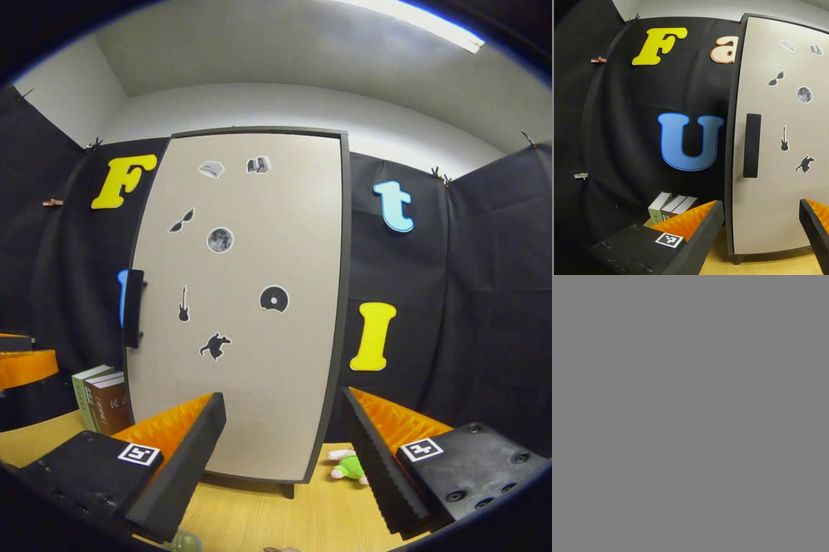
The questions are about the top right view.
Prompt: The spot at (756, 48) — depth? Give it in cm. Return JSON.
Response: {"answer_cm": 34.3}

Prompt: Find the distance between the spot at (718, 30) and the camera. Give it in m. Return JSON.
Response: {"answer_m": 0.777}

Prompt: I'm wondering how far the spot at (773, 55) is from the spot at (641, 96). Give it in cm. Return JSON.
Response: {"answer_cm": 67.6}

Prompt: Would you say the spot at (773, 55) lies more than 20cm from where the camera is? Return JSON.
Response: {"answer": true}

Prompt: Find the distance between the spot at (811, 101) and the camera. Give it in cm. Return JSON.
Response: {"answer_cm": 31.3}

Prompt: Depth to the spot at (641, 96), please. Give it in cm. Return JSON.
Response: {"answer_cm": 81.4}

